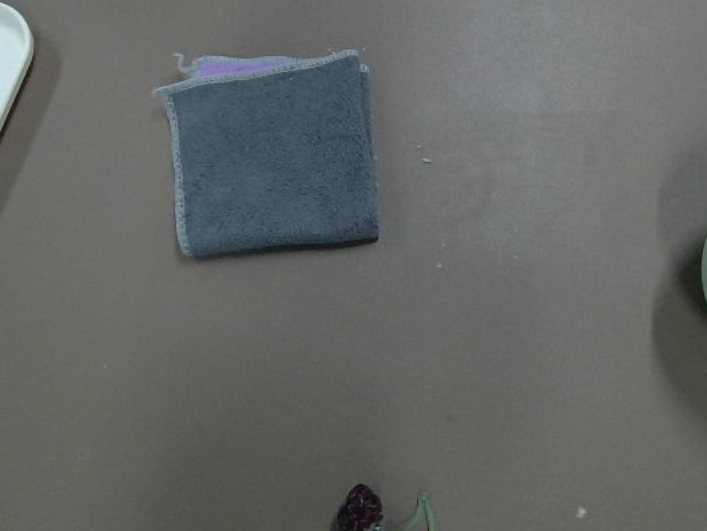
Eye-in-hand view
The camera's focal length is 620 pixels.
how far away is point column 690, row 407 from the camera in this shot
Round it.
approximately 0.35 m

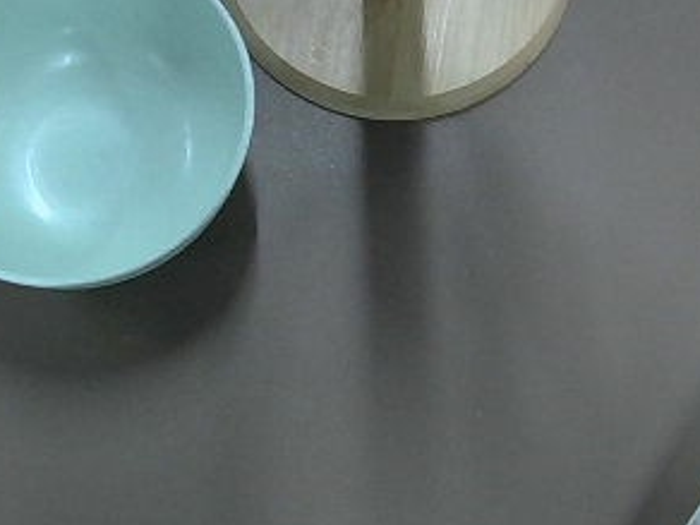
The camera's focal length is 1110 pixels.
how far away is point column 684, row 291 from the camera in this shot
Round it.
approximately 0.44 m

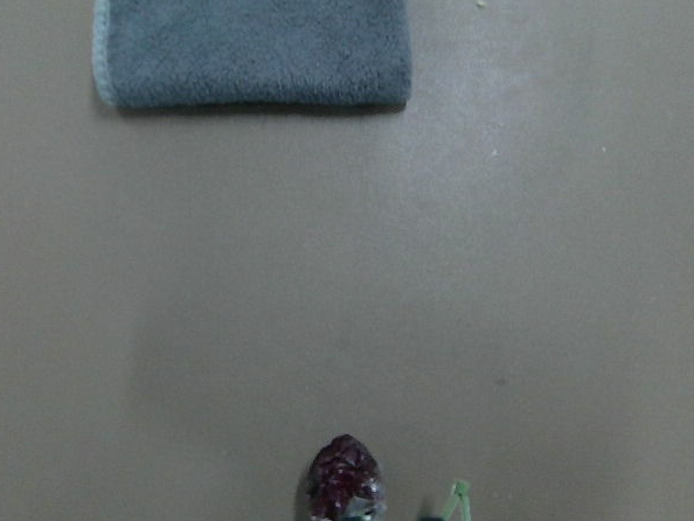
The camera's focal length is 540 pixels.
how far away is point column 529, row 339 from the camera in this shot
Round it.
approximately 0.21 m

